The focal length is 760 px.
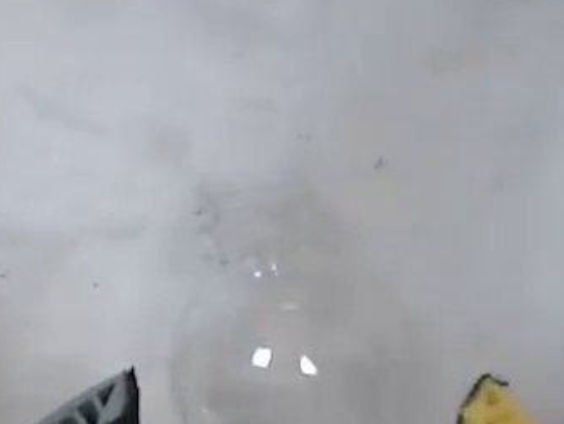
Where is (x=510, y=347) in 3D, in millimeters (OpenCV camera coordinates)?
(46, 27, 157)

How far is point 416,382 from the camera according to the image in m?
0.159

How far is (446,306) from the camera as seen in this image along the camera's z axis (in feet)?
0.508

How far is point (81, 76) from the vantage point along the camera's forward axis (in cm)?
14.2

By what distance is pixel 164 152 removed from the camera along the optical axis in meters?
0.146

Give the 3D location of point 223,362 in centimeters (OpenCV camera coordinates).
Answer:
(-1.2, 3.2, 15.8)

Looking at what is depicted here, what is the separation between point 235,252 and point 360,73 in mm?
41

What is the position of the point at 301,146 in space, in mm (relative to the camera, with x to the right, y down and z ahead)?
(4, -12, 147)

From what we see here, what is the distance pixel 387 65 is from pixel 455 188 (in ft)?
0.088

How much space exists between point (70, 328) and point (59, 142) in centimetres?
3.9

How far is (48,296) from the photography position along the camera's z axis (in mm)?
152

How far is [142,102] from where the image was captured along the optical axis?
0.471 ft

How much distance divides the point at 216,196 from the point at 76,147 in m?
0.029

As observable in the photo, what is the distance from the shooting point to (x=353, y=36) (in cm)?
14.4

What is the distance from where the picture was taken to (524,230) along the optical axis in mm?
153

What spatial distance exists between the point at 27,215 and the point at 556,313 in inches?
4.18

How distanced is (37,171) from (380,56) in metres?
0.068

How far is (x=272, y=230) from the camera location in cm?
15.0
